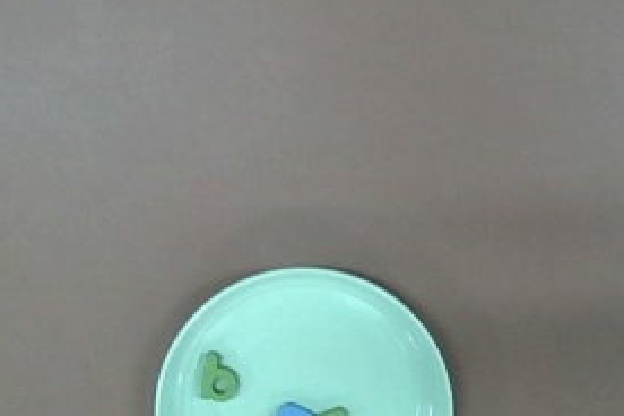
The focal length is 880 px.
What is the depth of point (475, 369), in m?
0.615
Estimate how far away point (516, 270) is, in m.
0.610
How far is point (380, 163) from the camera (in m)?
0.601
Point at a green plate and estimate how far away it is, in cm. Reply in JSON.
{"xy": [319, 342], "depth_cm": 60.7}
